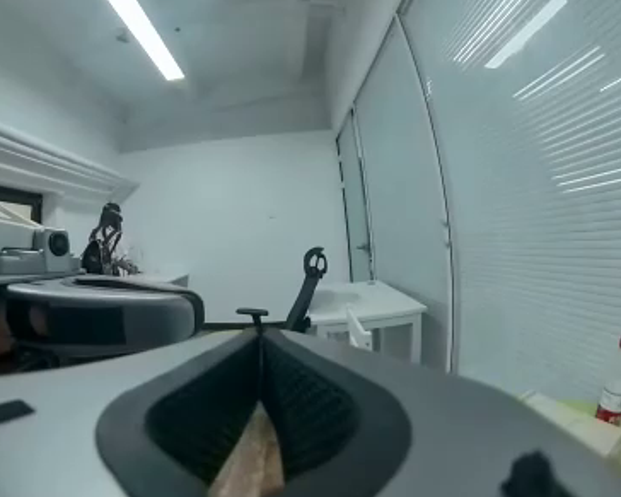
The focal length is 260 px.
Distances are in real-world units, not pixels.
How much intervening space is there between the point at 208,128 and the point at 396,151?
2585 mm

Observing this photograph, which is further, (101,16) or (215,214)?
(215,214)

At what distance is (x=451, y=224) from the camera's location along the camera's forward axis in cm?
120.0

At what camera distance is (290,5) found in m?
1.868

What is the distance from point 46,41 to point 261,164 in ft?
9.820

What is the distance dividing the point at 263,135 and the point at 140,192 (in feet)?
6.203

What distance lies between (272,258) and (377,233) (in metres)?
1.488

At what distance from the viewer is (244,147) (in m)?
3.091

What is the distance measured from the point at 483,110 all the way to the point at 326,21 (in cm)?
242.8

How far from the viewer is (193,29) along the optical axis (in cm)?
191.5

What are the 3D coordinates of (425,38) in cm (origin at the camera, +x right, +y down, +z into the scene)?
(63.5, -100.9, 101.5)

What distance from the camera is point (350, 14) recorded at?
66.32 inches

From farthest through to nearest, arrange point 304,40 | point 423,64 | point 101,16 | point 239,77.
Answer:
point 239,77 → point 304,40 → point 101,16 → point 423,64

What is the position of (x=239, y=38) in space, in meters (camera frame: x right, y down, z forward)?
(-0.716, -2.354, 2.224)

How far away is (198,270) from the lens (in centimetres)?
310.4

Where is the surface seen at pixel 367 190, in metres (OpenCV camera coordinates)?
(0.521, -0.506, 2.279)

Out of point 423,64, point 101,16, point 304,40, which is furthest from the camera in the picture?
point 304,40

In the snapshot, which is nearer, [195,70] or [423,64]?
[423,64]

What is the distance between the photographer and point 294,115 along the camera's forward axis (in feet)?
10.284

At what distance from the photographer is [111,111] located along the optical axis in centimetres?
259.5

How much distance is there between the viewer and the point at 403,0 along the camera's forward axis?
102.7 cm

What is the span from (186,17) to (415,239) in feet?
9.467

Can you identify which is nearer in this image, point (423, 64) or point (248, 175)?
point (423, 64)
